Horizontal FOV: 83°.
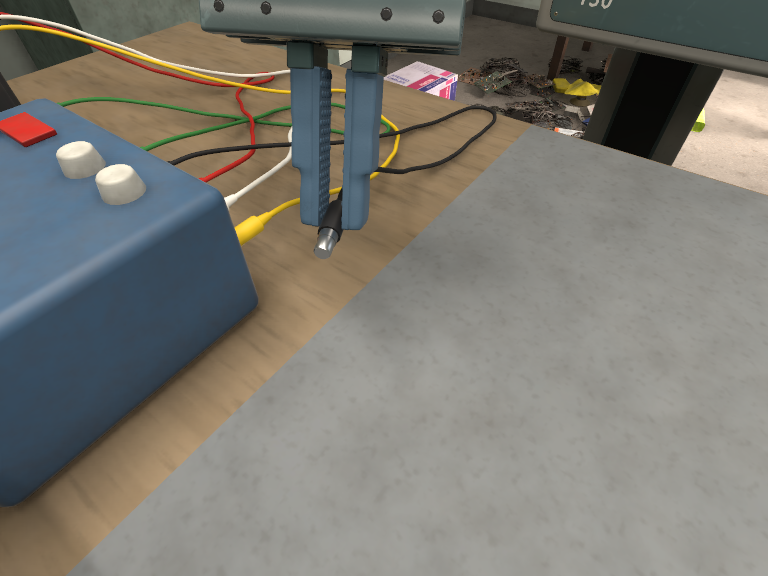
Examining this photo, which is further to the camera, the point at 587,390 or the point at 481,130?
the point at 481,130

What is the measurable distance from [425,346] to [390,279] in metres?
0.064

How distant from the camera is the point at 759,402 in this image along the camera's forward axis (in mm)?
252

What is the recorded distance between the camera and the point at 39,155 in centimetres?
25.5

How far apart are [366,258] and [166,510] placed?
0.669 ft

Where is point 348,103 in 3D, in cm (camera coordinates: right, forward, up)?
(-1.6, 20.0, 8.5)

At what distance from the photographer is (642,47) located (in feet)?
1.539

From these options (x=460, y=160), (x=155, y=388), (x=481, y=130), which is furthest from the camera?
(x=481, y=130)

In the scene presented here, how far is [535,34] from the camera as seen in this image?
9.375ft

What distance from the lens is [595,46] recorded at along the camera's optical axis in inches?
106.46

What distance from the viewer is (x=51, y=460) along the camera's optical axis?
0.218 metres

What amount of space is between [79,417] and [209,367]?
0.232 feet

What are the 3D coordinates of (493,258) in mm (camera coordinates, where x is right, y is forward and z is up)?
(85, 335, 23)

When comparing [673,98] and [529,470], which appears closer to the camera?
[529,470]

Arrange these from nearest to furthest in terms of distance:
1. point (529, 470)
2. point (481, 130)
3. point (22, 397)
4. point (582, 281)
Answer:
point (22, 397), point (529, 470), point (582, 281), point (481, 130)

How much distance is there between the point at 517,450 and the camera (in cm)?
23.5

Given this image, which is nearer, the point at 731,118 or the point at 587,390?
the point at 587,390

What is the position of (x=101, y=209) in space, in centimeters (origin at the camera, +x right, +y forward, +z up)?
(-14.3, 21.9, 4.0)

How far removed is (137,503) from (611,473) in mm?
244

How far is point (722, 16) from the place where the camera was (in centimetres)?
41.6

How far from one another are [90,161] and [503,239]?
0.282m

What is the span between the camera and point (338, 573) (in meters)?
0.198

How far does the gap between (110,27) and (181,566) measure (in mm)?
1228
